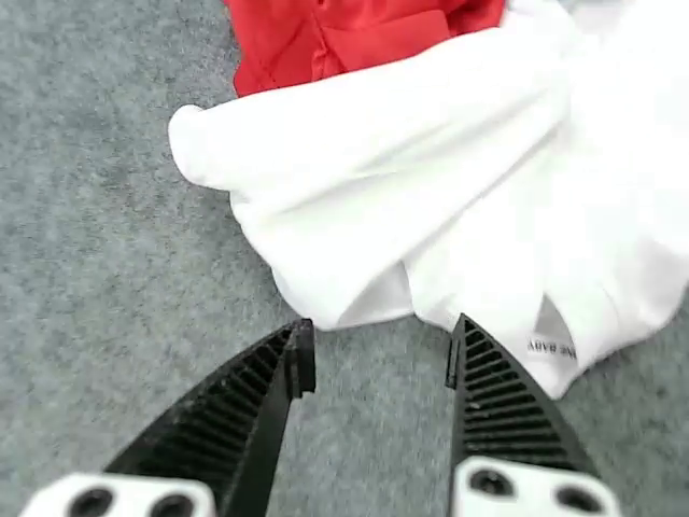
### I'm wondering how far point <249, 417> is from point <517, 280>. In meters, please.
approximately 0.118 m

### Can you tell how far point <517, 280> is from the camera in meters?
approximately 0.177 m

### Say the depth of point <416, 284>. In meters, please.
approximately 0.187 m

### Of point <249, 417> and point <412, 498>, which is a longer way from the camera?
point <412, 498>

